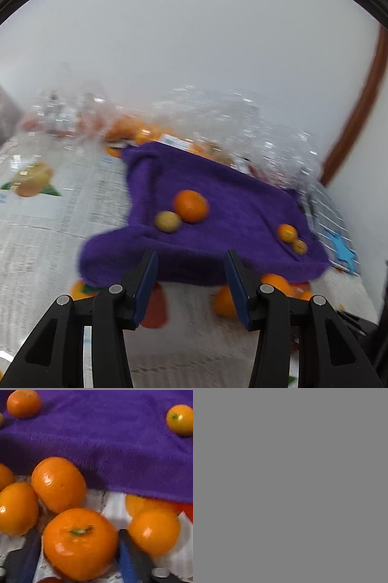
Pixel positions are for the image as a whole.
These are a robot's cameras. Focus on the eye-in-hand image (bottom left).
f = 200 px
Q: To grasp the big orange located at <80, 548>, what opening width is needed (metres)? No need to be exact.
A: 0.04 metres
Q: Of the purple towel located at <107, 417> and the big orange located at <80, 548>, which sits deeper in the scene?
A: The purple towel
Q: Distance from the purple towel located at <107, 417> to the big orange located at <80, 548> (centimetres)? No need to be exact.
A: 16 centimetres
